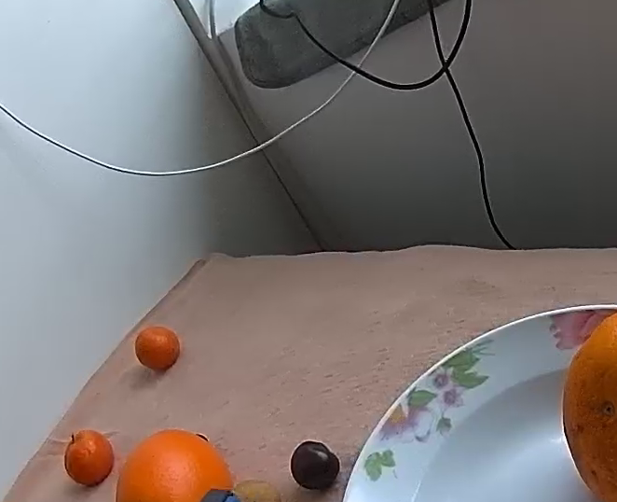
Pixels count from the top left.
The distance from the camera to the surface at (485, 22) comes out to 40 cm.
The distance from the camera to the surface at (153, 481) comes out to 26 cm.
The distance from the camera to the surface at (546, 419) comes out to 22 cm.
